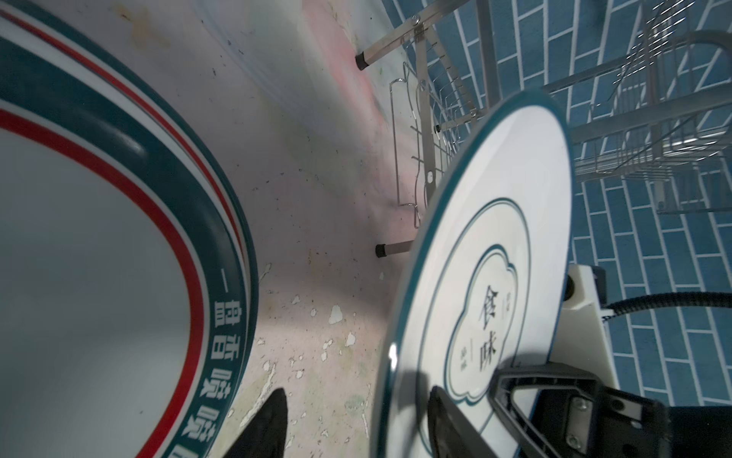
Q1. Please tell me the depth of the point at [284, 51] as seen from the camera. I need it in cm.
A1. I'd say 22.2 cm.

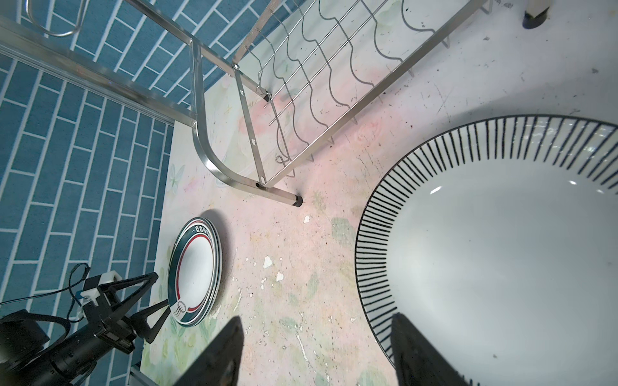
Q2. Please tell me the depth of the point at [76, 142] as seen from the camera. I need it in cm.
A2. I'd say 57.8 cm.

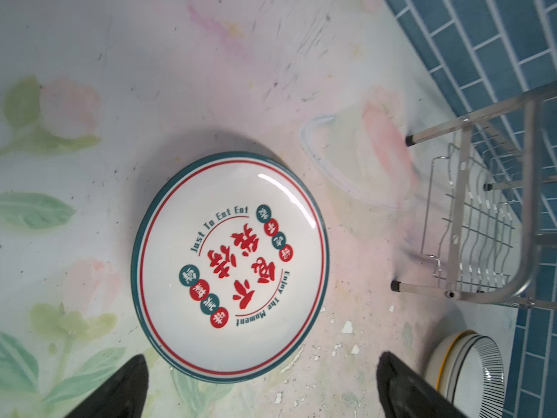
Q3. Please tell me the depth of the point at [384, 129] as seen from the camera. I need it in cm.
A3. I'd say 38.4 cm.

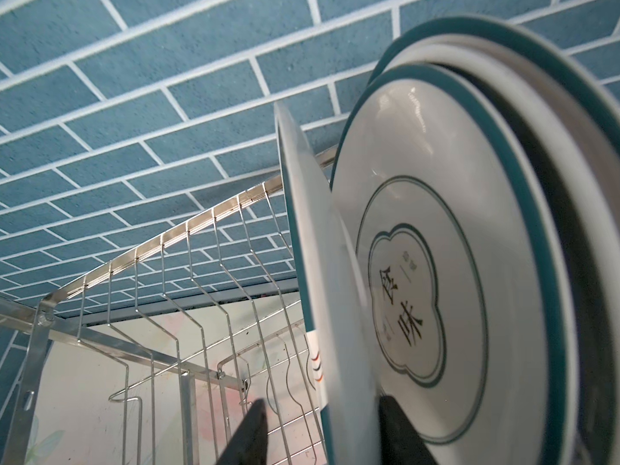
Q4. Please tell me the depth of the point at [70, 100] as seen from the camera. I need it in cm.
A4. I'd say 29.1 cm.

